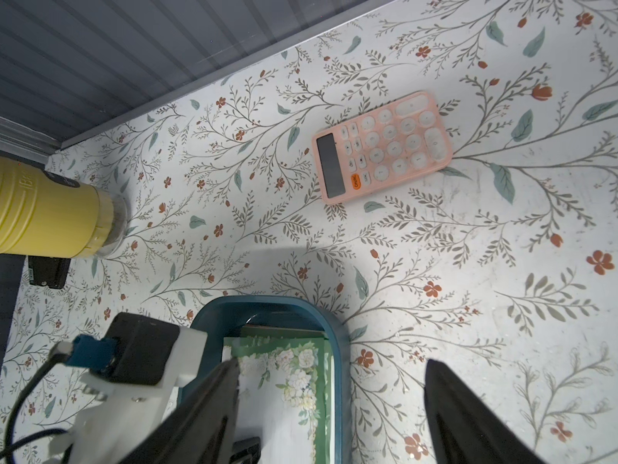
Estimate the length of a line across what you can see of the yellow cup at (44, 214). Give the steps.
True size ≈ 10.6 cm
Edge pixels: (37, 255), (52, 173)
Apparent size = sqrt((52 - 37)^2 + (255 - 173)^2) = 83 px
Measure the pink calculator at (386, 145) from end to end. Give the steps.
True size ≈ 14.1 cm
Edge pixels: (317, 171), (443, 125)
Apparent size = sqrt((443 - 317)^2 + (171 - 125)^2) = 134 px
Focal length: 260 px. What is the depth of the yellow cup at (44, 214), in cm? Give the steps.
Depth = focal length * true size / apparent size = 260 * 10.6 / 83 = 33.2 cm
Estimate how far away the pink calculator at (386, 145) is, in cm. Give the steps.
Depth = focal length * true size / apparent size = 260 * 14.1 / 134 = 27.4 cm
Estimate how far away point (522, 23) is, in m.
0.267
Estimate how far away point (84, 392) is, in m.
0.388
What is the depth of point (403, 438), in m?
0.232
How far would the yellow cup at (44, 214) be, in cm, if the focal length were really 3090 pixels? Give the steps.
Depth = focal length * true size / apparent size = 3090 * 10.6 / 83 = 394.6 cm
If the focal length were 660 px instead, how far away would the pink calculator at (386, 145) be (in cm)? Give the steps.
Depth = focal length * true size / apparent size = 660 * 14.1 / 134 = 69.4 cm
